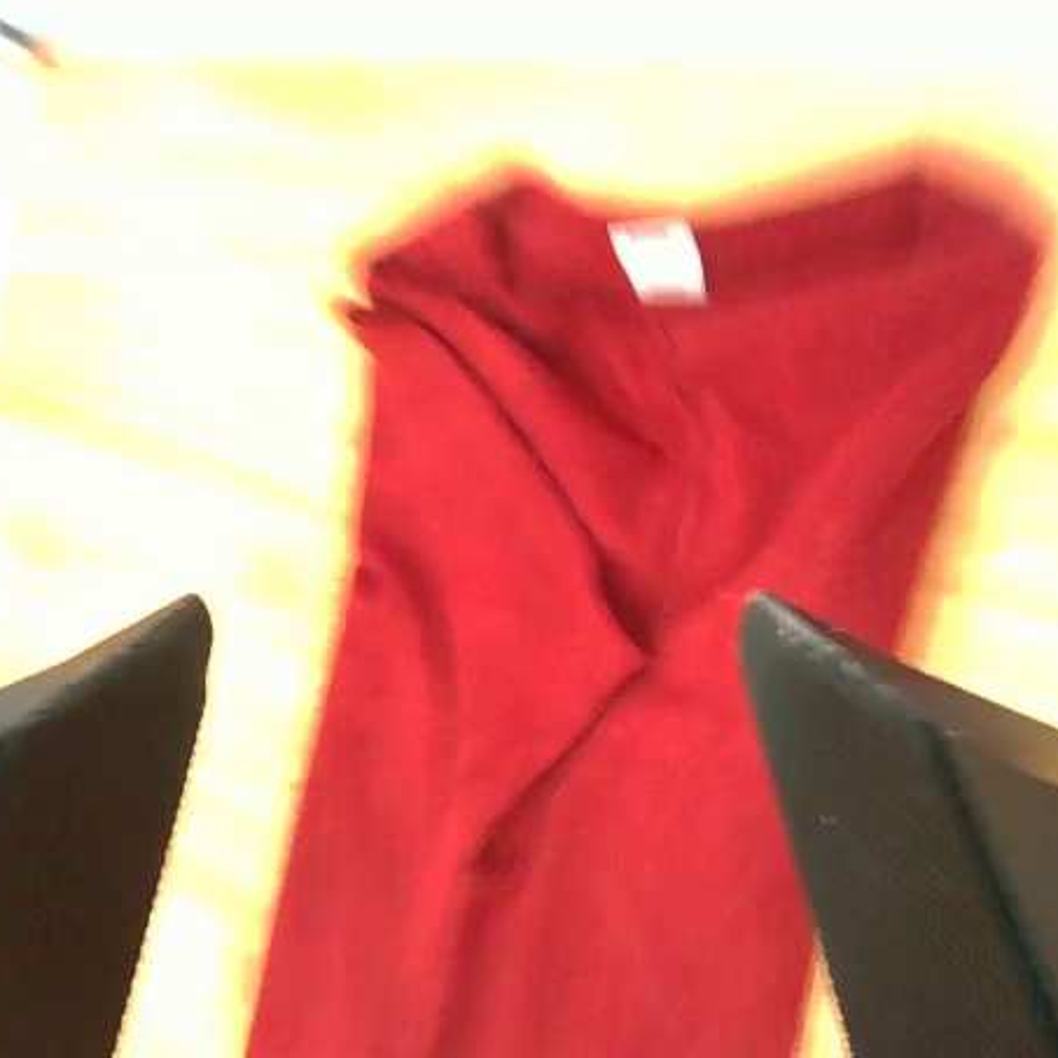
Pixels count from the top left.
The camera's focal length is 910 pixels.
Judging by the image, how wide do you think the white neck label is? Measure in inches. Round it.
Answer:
1 inch
